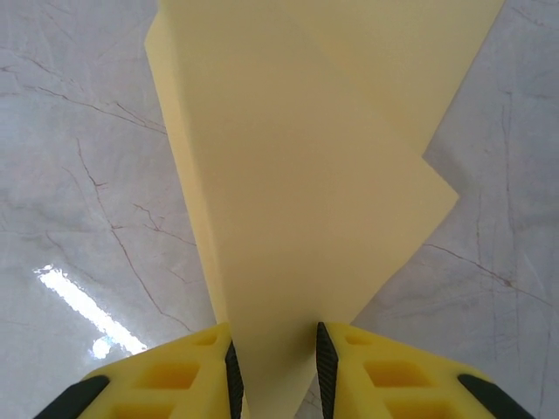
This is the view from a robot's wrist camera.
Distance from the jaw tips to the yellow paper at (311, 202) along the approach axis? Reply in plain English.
In the pointing direction, the distance still to close between the jaws and the yellow paper at (311, 202) is 1.1in.
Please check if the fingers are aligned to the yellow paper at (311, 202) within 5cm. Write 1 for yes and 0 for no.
1
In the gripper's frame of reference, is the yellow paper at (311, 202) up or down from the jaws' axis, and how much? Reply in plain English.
The up/down offset of the yellow paper at (311, 202) from the tool axis, in the gripper's frame, is 1.1in up.
